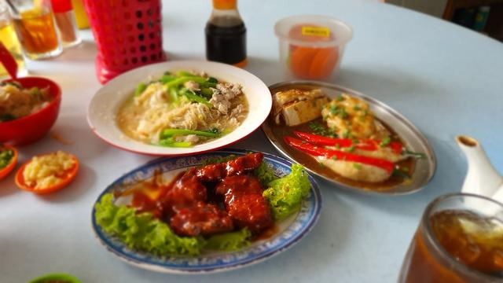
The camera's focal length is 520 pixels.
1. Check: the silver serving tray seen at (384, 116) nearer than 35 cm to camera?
no
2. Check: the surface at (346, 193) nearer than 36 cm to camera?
no
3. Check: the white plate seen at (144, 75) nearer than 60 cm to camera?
no
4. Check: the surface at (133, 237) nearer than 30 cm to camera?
no
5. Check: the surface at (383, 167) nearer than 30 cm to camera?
no
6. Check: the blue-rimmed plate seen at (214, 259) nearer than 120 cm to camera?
yes
